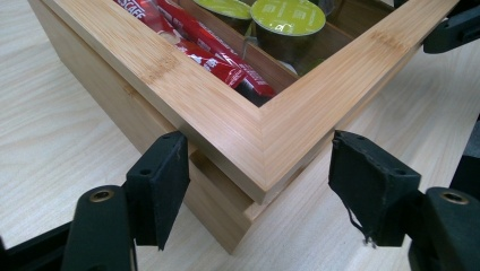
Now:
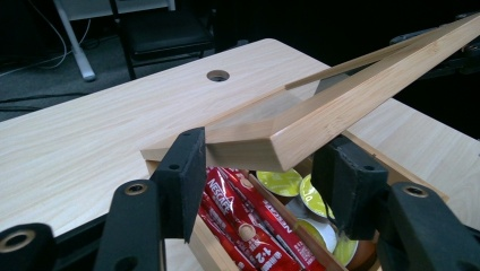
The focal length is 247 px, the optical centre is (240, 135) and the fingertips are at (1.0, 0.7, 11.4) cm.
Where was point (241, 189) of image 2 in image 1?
[165, 5]
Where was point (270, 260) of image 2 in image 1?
[205, 62]
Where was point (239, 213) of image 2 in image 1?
[158, 22]
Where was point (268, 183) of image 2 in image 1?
[206, 3]
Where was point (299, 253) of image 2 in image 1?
[246, 71]
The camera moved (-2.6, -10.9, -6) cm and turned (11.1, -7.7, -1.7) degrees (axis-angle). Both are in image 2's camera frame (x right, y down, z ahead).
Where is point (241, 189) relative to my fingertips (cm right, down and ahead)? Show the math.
Same point in image 1: (165, 5)
Lens distortion: small
Corrected for the turn = (165, 5) rotated by (-11.1, 7.7, 1.7) degrees = (207, 62)
Shift in y = 62 - 189 = -127 px
Pixels from centre = 62 - 135 = -73 px
Depth = (focal length × move down - pixels from centre × move ahead) / shift = (247 × (-10.9) - (-73) × (-6)) / (-127) = (-2692.3 - 438) / (-127) = -3130.3 / (-127) = 24.6 cm
Right of the camera = (x - centre x) × depth / focal length = (241 - 240) × 24.6 / 247 = 0.1 cm
Down from the camera = (y - centre y) × depth / focal length = (189 - 135) × 24.6 / 247 = 5.4 cm
From the fingertips = (right, down, depth) - fingertips = (0.1, 5.4, 24.6) - (1.0, 0.7, 11.4) = (-0.9, 4.7, 13.2) cm
Would the fingertips close on that exact spot? no
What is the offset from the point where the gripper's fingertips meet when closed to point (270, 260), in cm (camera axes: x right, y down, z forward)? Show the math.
Same point in image 1: (205, 62)
Lens distortion: small
Corrected for the turn = (205, 62) rotated by (-11.1, 7.7, 1.7) degrees = (241, 112)
Shift in y = 112 - 260 = -148 px
Pixels from centre = 112 - 135 = -23 px
Depth = (focal length × move down - pixels from centre × move ahead) / shift = (247 × (-10.9) - (-23) × (-6)) / (-148) = (-2692.3 - 138) / (-148) = -2830.3 / (-148) = 19.1 cm
Right of the camera = (x - centre x) × depth / focal length = (270 - 240) × 19.1 / 247 = 2.3 cm
Down from the camera = (y - centre y) × depth / focal length = (260 - 135) × 19.1 / 247 = 9.7 cm
From the fingertips = (right, down, depth) - fingertips = (2.3, 9.7, 19.1) - (1.0, 0.7, 11.4) = (1.3, 9.0, 7.7) cm
Would the fingertips close on that exact spot? no
